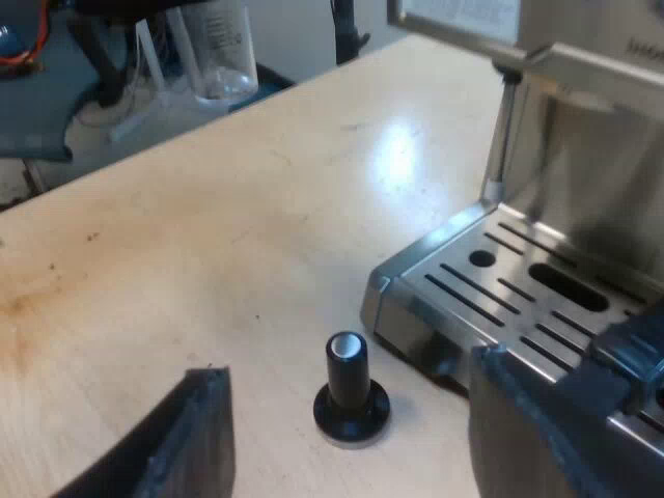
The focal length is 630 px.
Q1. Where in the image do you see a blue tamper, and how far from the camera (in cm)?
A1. Blue tamper not found

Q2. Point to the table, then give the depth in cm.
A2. (208, 239), 56.4 centimeters

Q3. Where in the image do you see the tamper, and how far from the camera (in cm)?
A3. (353, 403), 39.0 centimeters

